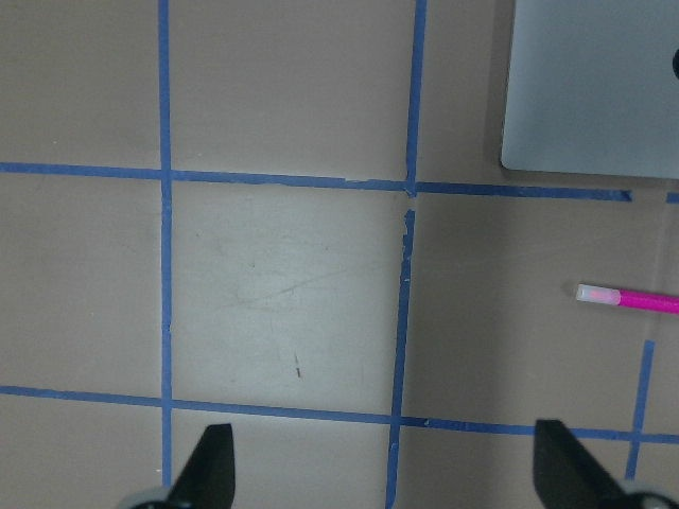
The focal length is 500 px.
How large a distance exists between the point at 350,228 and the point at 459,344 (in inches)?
6.30

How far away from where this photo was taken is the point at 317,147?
470mm

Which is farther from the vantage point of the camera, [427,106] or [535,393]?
[535,393]

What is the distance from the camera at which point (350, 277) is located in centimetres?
49.2

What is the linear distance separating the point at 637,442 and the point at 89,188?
0.610 metres

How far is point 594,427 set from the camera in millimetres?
507

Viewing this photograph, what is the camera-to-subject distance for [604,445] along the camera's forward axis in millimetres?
510

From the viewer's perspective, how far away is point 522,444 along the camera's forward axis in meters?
0.514

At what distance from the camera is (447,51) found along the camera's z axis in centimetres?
44.5

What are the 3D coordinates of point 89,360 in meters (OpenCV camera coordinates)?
(-0.276, 0.114, 0.528)

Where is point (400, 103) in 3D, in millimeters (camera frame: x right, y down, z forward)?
(48, -138, 456)

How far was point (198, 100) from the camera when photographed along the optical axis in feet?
1.534

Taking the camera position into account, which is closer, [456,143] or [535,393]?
[456,143]

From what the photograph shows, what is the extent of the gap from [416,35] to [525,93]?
0.363ft

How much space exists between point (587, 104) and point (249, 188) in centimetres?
31.9

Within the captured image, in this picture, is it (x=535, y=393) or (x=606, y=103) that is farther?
(x=535, y=393)

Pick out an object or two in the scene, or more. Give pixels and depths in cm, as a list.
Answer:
- pen [628,299]: 46.9 cm

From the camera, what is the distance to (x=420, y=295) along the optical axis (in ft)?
1.612
